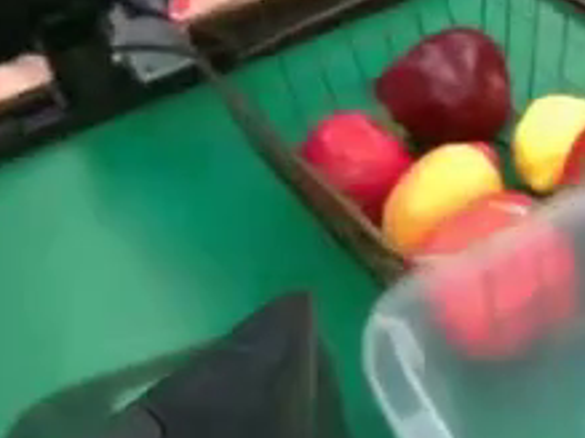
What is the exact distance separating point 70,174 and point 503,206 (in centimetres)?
38.0

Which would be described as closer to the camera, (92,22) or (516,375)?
(516,375)

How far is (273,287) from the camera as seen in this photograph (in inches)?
20.52

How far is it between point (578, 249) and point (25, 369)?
0.358 meters

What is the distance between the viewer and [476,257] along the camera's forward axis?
28.0 centimetres

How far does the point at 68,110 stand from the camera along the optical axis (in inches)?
28.88

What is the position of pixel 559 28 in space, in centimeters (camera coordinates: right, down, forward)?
(20.8, -14.9, 65.9)

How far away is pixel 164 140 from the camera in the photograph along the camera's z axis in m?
0.691

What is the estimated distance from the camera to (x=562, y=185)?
1.497 ft

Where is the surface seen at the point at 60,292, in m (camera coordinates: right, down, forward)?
(-0.145, 0.046, 0.578)

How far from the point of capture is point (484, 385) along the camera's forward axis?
0.294 m

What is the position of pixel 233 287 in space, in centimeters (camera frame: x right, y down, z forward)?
(-3.3, 4.0, 53.2)

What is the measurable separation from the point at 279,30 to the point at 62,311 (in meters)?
0.353

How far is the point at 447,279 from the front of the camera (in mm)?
276

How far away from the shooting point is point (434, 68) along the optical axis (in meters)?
0.523

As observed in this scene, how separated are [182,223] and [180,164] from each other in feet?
0.239

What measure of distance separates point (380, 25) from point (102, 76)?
0.233 meters

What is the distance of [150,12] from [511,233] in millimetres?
570

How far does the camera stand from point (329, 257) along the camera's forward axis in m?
0.526
